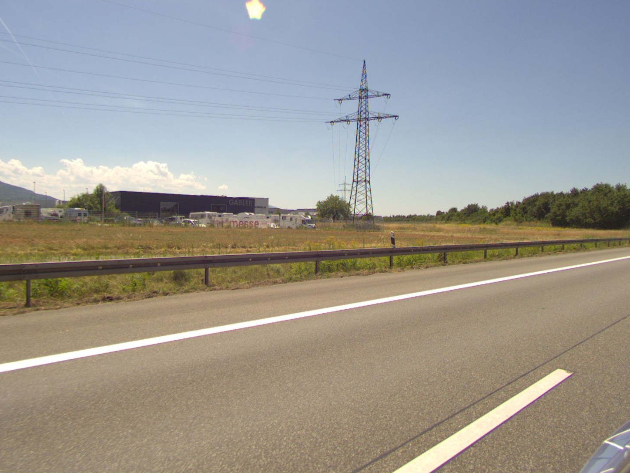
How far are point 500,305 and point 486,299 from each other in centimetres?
70

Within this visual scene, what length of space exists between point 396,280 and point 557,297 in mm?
3862

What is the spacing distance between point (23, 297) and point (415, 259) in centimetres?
1602

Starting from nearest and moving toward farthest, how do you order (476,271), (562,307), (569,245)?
(562,307)
(476,271)
(569,245)

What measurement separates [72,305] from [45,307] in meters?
0.45

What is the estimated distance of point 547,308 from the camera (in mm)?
8338

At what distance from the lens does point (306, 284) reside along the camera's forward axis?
1109 centimetres

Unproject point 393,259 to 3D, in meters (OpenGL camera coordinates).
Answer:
(3.28, -0.94, -18.94)

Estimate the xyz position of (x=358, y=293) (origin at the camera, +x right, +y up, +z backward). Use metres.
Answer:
(0.93, -1.21, -9.71)

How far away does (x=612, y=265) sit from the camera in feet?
57.5

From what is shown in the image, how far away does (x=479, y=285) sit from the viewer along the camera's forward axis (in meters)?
11.4

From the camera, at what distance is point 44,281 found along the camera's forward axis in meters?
9.32

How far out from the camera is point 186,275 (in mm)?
13163

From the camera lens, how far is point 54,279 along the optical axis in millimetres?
9413

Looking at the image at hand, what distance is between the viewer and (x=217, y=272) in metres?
14.0

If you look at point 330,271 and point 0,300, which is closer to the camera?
point 0,300

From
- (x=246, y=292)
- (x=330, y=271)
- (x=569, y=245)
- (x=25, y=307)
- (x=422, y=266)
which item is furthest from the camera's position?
(x=569, y=245)

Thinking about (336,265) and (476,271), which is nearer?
(476,271)

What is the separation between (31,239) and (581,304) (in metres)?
17.6

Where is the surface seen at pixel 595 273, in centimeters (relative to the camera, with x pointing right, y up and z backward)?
(902, -113, -1503)

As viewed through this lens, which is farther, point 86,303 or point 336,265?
point 336,265

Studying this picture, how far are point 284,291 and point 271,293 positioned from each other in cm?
39

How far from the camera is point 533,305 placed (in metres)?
8.60
